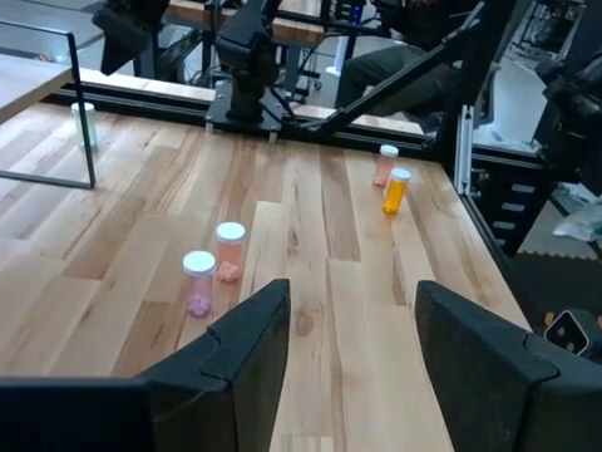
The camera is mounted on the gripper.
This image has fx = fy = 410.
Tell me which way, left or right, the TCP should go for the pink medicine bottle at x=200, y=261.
left
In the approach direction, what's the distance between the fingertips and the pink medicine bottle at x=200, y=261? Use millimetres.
219 mm
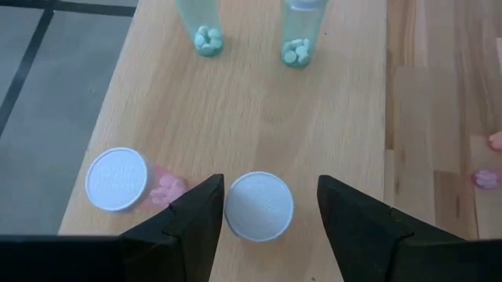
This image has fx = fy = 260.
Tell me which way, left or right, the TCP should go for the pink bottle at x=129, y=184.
left
